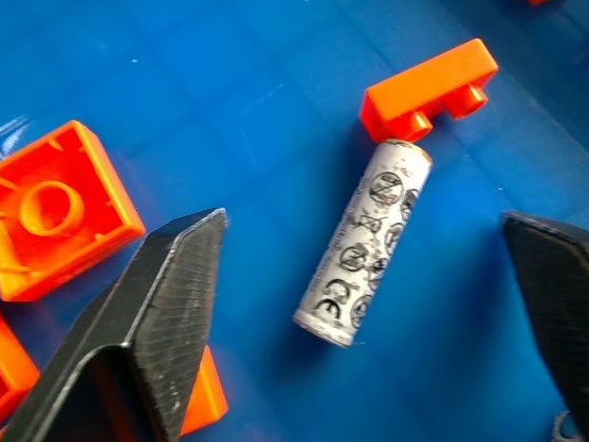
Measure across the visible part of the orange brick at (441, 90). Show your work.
Actual span ≈ 3.6 cm
Opposite edges: (364, 127), (496, 65)
Span in the image = √((496 - 364)² + (127 - 65)²) = 146 px
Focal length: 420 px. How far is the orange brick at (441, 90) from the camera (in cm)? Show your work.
Distance from the camera = focal length · actual span / span in the image = 420 · 3.6 / 146 = 10.4 cm
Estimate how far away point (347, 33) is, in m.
0.128
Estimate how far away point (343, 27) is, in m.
0.128
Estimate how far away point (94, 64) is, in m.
0.130
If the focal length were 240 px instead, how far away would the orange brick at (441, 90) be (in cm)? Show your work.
Distance from the camera = focal length · actual span / span in the image = 240 · 3.6 / 146 = 5.9 cm
